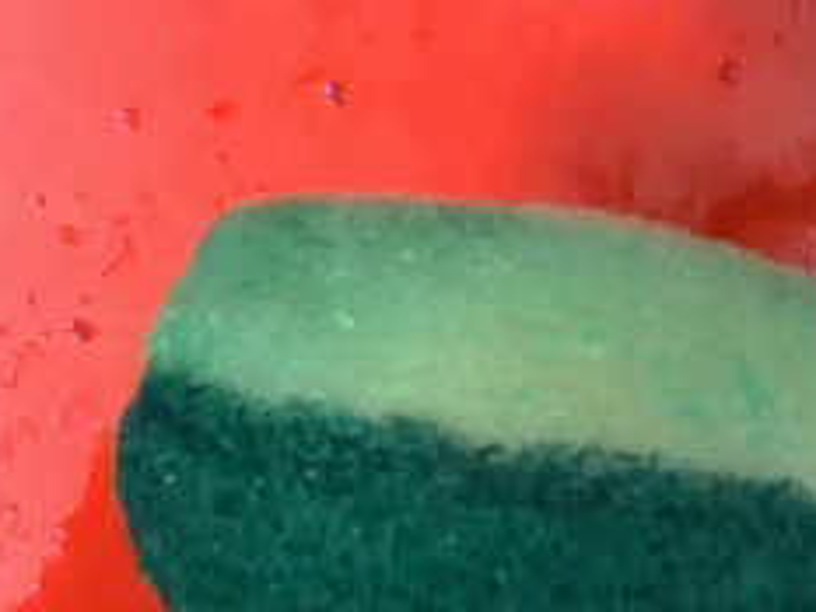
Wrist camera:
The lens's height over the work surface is 7.1 in.
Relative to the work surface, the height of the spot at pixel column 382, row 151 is 0.0 in.
